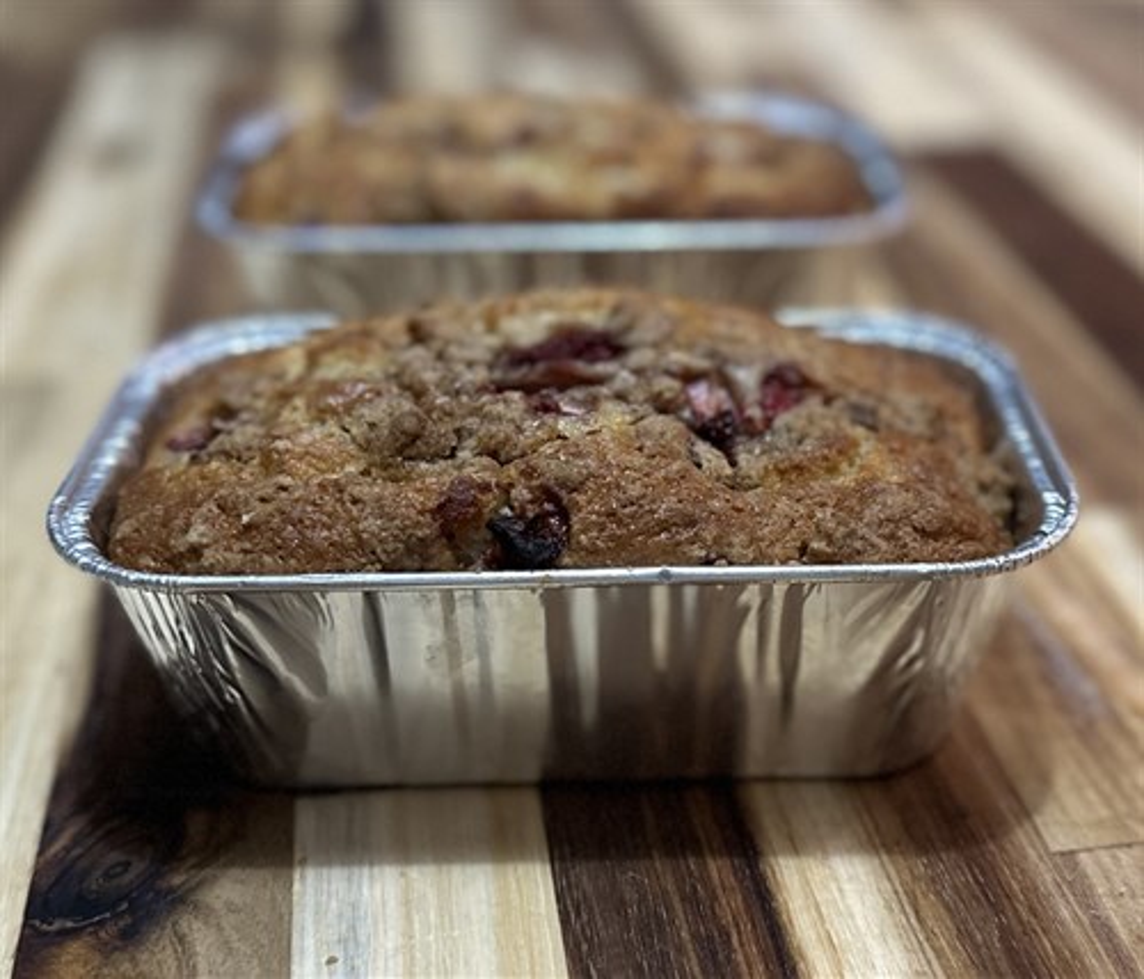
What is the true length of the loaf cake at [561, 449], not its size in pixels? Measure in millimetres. approx. 180 mm
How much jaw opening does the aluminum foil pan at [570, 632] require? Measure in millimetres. approx. 103 mm
